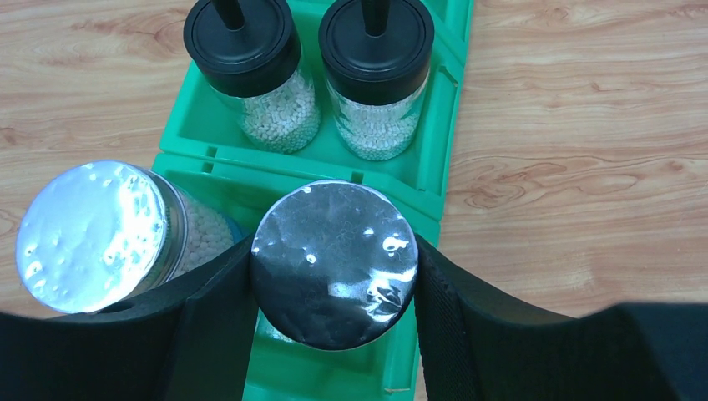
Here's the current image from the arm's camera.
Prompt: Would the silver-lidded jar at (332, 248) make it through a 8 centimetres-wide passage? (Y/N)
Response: Y

